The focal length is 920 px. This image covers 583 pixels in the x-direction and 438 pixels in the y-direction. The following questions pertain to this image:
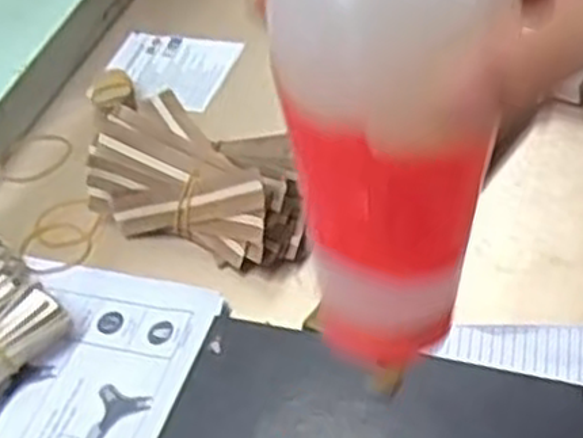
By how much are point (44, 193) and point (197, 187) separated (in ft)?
0.447

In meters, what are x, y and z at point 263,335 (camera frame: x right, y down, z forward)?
(-0.015, 0.064, 0.506)

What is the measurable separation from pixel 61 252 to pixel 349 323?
0.363 meters

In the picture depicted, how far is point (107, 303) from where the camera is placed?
571 millimetres

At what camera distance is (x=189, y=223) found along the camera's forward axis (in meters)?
0.580

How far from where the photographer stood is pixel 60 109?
2.321ft

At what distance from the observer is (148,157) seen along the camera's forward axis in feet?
1.920

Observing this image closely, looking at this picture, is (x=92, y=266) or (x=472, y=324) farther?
(x=92, y=266)

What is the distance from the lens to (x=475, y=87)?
0.725 feet

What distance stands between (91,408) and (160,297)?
0.079 metres

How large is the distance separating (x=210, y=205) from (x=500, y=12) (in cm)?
36.7

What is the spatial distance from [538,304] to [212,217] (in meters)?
0.204

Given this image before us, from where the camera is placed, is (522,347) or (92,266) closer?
(522,347)

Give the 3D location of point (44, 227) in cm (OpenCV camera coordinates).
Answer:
(-15.7, 0.7, 62.8)

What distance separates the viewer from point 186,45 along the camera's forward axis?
28.66 inches

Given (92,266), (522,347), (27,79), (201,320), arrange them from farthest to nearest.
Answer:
(27,79), (92,266), (201,320), (522,347)

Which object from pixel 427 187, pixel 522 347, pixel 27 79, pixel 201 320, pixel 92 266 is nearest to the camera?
pixel 427 187

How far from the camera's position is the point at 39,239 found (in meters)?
0.625

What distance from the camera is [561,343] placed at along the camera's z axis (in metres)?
0.474

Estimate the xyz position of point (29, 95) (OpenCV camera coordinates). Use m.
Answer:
(-0.183, -0.085, 0.701)

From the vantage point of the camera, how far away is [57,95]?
2.351 feet

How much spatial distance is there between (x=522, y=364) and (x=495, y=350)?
0.017 meters

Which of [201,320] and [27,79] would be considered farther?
[27,79]
